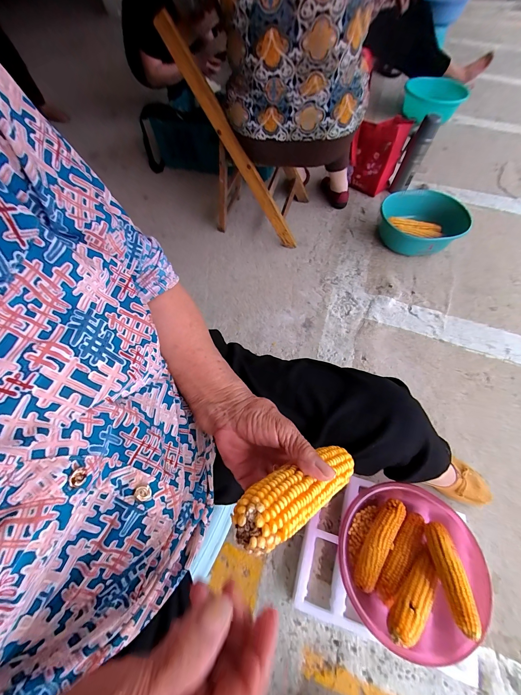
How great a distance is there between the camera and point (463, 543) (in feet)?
1.625

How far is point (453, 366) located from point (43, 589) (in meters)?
0.970

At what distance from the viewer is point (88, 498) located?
0.637 ft

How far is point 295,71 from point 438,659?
3.982 ft

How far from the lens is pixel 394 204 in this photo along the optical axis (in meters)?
1.093

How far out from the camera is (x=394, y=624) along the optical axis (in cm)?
42.7

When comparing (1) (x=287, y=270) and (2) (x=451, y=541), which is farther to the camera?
(1) (x=287, y=270)

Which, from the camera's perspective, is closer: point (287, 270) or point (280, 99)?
point (280, 99)

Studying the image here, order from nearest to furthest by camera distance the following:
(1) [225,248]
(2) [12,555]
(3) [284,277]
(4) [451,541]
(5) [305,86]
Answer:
(2) [12,555] → (4) [451,541] → (5) [305,86] → (3) [284,277] → (1) [225,248]

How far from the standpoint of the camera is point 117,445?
209 millimetres

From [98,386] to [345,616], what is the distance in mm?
666

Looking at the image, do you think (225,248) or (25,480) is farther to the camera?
(225,248)

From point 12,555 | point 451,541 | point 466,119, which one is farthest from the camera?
point 466,119

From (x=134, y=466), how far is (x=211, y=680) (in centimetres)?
14.0

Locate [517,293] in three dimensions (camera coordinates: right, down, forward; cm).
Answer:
(92.4, -19.3, 94.3)

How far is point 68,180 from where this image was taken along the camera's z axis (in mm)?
190

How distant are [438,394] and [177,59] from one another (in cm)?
113.3

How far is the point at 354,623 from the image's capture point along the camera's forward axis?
509mm

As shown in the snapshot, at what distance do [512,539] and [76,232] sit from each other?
0.963 m

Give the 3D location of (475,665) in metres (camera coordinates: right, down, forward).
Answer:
(0.387, 0.573, 0.472)

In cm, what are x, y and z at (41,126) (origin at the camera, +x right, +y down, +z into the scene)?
(-14.5, -14.6, 17.3)

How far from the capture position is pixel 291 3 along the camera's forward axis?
55.6cm

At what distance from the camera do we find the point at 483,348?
2.759 feet
